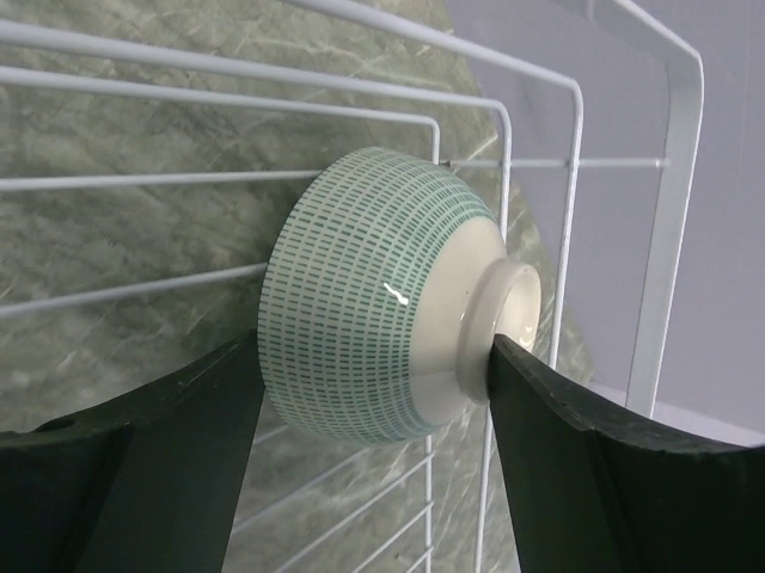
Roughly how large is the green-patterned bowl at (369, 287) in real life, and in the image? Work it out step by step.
True size ≈ 9.2 cm
Edges: (360, 444), (440, 167)
Size in the image = √((440 − 360)² + (444 − 167)²) = 288 px
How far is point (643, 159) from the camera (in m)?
0.245
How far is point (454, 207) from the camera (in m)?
0.144
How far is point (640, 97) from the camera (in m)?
0.220
